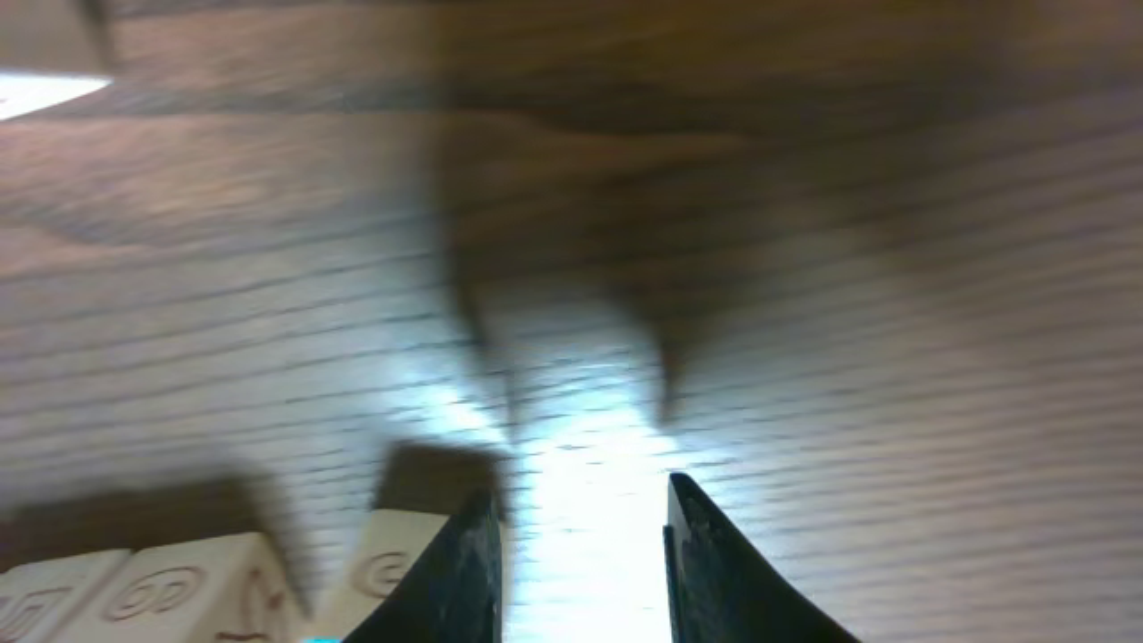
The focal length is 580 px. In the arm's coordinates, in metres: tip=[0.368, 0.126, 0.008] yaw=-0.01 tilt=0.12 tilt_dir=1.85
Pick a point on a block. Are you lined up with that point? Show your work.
Block: at (200, 590)
Where the gripper would land: (568, 470)
Error right in the image ≈ -0.068 m
Error up in the image ≈ -0.019 m
Image right, in the arm's axes = (cos(yaw), sin(yaw)) = (cos(-0.01), sin(-0.01)) = (1.000, -0.010)
Image up, in the arm's axes = (-sin(yaw), cos(yaw)) = (0.010, 1.000)
Move = error right * image right + error up * image up = -0.068 * (1.000, -0.010) + (-0.019) * (0.010, 1.000) = (-0.068, -0.018) m
New position = tip + move = (0.368, 0.126) + (-0.068, -0.018) = (0.300, 0.108) m
Distance to move = sqrt((-0.068)^2 + (-0.018)^2) = 0.070 m
Lined up (within 0.02 m)? 0.070 >= 0.02, so no
